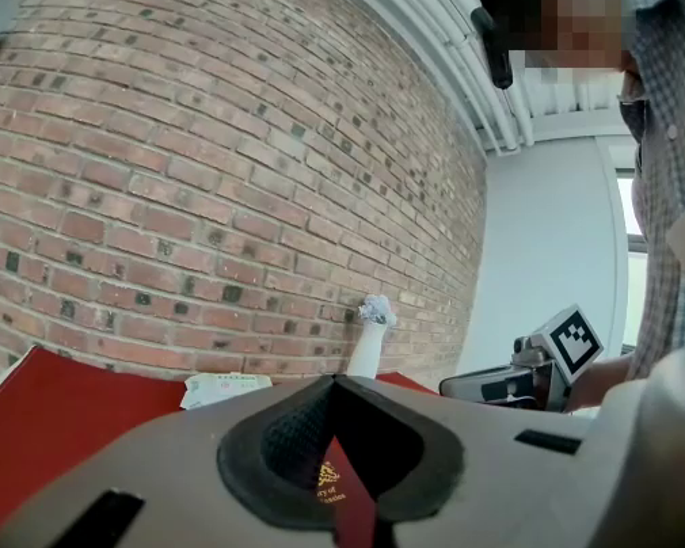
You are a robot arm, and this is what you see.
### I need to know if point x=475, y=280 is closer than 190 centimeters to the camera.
yep

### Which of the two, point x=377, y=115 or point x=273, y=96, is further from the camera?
point x=377, y=115

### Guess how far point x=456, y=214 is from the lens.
114.0 centimeters

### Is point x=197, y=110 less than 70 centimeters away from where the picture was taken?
yep

